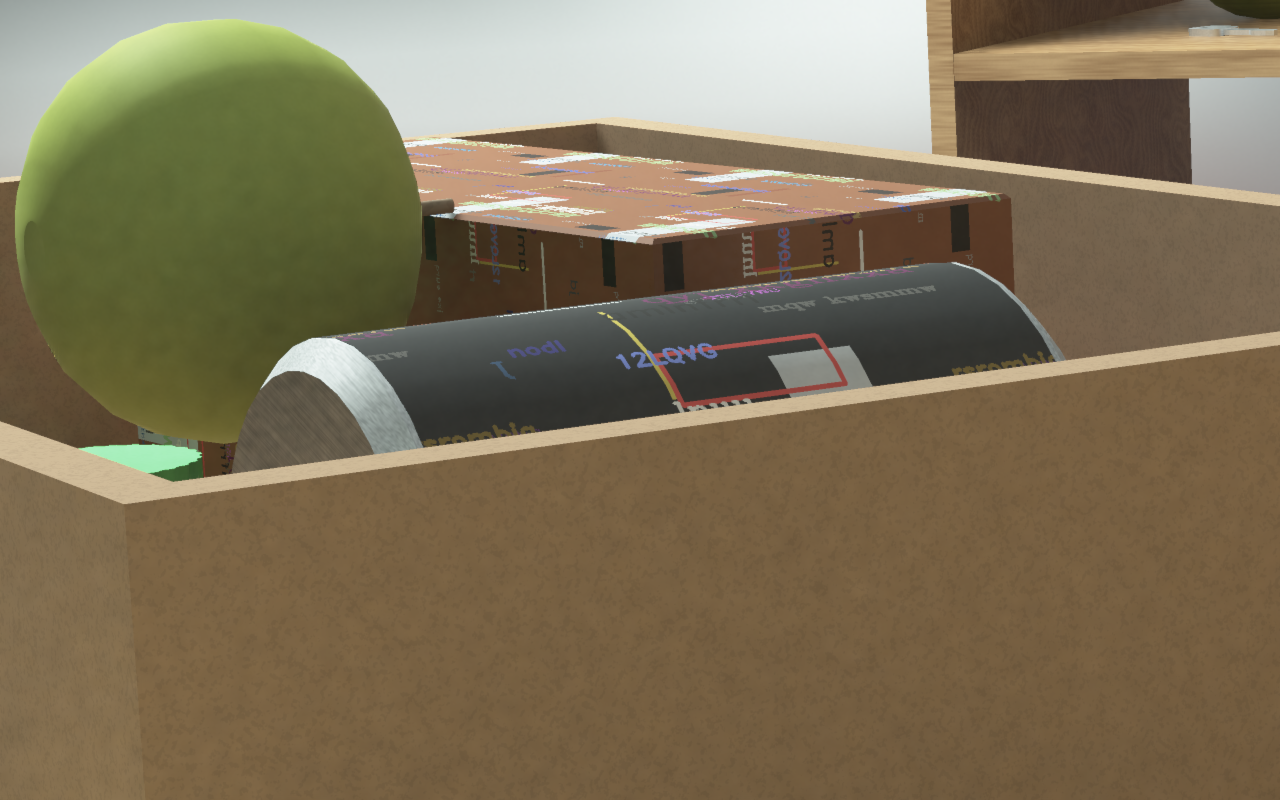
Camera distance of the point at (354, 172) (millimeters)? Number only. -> 672
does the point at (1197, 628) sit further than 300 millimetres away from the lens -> Yes.
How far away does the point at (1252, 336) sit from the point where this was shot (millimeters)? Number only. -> 557
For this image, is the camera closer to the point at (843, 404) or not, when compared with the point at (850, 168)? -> Yes.
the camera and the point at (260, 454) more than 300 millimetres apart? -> Yes.
